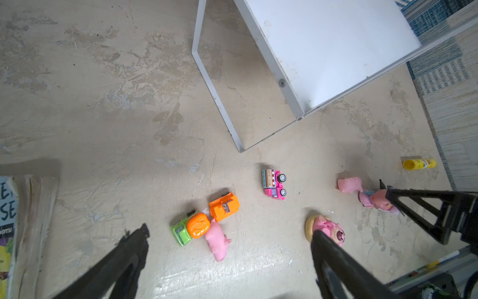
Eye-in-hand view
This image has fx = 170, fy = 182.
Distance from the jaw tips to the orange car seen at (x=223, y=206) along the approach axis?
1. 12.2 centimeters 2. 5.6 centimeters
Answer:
1
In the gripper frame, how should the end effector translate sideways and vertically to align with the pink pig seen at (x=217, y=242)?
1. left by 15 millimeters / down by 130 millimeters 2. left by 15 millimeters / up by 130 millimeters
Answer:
1
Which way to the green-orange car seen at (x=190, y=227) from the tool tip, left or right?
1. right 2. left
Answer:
2
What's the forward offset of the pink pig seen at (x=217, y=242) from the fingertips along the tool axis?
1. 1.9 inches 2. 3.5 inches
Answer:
2
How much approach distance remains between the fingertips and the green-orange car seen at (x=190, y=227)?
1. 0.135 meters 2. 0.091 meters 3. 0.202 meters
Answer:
2
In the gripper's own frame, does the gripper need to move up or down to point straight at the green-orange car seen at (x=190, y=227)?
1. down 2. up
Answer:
1
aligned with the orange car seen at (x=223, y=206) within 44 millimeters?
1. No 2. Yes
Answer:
1
